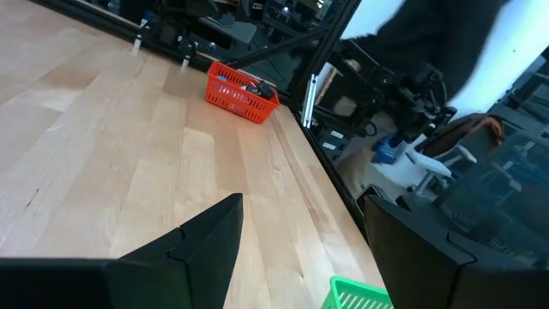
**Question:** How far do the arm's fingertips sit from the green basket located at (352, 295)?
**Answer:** 7.0 in.

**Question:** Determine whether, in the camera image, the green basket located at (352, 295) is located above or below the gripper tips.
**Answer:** Below.

